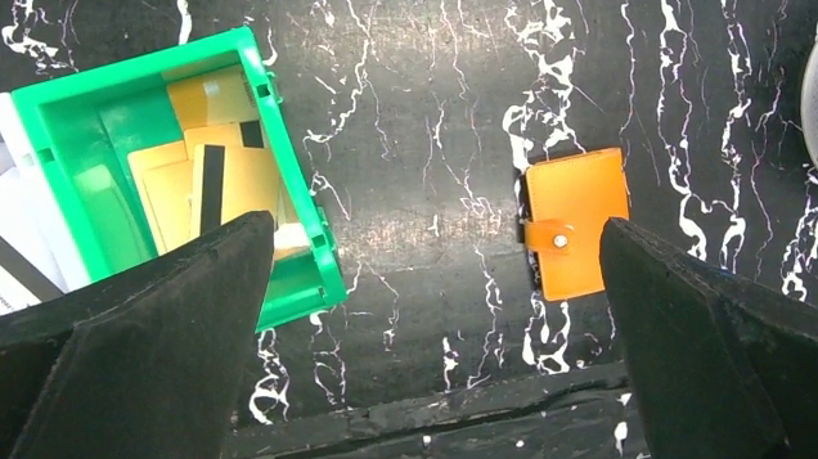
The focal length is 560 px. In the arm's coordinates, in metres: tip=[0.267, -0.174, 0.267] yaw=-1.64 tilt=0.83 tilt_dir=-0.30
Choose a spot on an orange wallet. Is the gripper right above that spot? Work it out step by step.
Orange wallet: pixel (575, 183)
Where the gripper would land: (352, 162)
Error right in the image: about 0.165 m
Error up in the image: about -0.018 m
Image right, in the arm's axes = (cos(yaw), sin(yaw)) = (cos(-1.64), sin(-1.64)) = (-0.069, -0.998)
Image up, in the arm's axes = (-sin(yaw), cos(yaw)) = (0.998, -0.069)
Move = error right * image right + error up * image up = 0.165 * (-0.069, -0.998) + (-0.018) * (0.998, -0.069) = (-0.029, -0.163) m
New position = tip + move = (0.267, -0.174) + (-0.029, -0.163) = (0.238, -0.337) m
Length of the move = sqrt((-0.029)^2 + (-0.163)^2) = 0.166 m
Lined up (within 0.02 m)? 0.166 >= 0.02, so no
